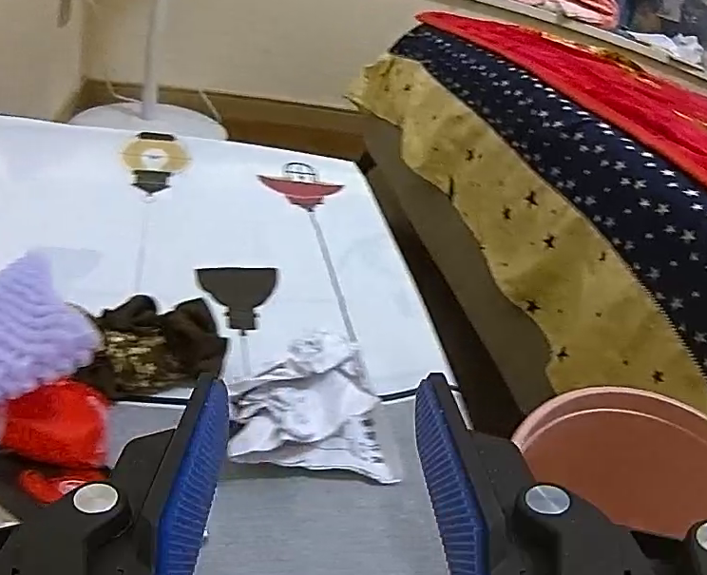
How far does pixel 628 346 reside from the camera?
485 mm

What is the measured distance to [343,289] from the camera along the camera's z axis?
40.2cm

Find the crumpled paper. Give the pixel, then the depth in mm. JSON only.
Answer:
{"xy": [315, 416], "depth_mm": 278}

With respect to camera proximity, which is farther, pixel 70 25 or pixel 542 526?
pixel 70 25

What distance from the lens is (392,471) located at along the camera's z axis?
0.283 metres

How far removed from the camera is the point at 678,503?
382 mm

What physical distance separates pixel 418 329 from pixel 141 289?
0.594 ft

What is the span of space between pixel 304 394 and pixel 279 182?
268 mm

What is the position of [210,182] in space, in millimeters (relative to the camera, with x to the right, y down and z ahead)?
(-122, -88, 484)

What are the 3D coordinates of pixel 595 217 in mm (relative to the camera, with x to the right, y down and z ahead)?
(239, -66, 542)

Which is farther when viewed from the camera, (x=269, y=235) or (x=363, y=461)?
(x=269, y=235)

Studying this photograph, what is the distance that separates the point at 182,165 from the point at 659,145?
454 millimetres

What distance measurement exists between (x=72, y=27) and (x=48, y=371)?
4.165 ft

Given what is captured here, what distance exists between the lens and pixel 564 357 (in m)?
0.538

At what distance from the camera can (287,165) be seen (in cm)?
53.8

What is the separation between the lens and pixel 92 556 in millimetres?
70

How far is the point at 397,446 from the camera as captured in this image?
0.298 meters
